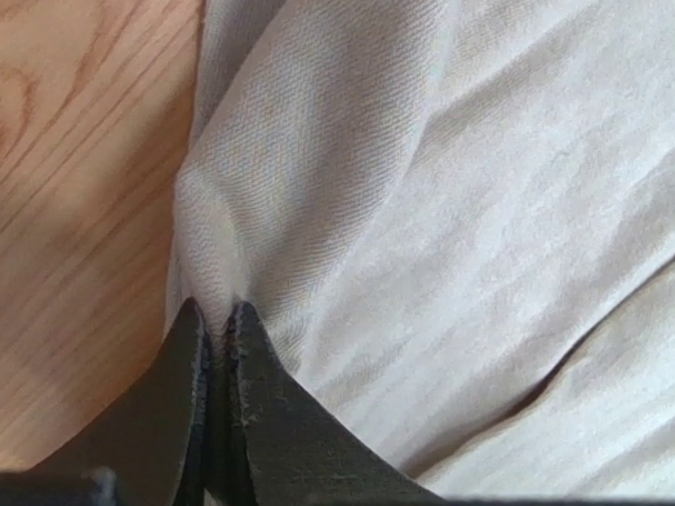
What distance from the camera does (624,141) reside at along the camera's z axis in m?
0.20

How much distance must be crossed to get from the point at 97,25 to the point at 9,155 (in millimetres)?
26

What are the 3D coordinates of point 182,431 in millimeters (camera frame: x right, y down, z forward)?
(-17, 19, 89)

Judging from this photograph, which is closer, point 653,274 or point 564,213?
point 564,213

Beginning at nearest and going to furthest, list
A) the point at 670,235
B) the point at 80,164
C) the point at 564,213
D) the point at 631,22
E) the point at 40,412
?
the point at 80,164 → the point at 40,412 → the point at 631,22 → the point at 564,213 → the point at 670,235

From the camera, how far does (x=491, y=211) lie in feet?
0.64

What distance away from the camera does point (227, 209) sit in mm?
154

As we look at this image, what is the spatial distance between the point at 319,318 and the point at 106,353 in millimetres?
47

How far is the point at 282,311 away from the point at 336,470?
0.302 ft

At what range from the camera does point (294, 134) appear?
15.3 centimetres

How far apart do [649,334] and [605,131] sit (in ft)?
0.25

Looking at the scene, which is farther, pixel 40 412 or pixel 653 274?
pixel 653 274

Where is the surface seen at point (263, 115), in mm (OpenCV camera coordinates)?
(-13, -25, 148)

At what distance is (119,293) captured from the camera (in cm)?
15.9

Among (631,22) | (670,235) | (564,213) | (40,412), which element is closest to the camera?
(40,412)

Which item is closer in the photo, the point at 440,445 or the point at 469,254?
the point at 469,254

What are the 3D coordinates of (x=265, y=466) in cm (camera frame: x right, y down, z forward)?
(-0.7, 2.0, 8.0)

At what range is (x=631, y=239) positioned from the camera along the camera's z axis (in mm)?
224

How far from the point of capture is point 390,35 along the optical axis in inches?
5.85

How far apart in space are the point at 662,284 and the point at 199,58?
0.500 feet

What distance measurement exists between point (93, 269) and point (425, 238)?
75 millimetres

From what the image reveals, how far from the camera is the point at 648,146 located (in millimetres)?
208

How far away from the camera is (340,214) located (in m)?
0.17
